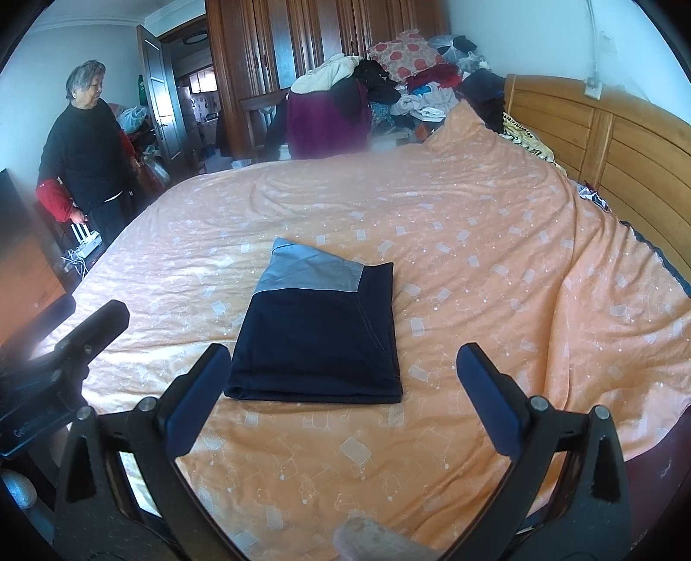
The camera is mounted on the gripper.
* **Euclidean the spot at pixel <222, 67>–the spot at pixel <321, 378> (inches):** 92
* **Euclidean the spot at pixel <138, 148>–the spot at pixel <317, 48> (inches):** 65
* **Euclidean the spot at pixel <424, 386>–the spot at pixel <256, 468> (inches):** 10
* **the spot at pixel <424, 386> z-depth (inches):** 13
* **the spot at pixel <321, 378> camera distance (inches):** 14
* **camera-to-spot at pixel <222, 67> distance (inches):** 59
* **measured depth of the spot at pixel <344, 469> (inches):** 10
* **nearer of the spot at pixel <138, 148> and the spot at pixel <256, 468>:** spot at pixel <256, 468>
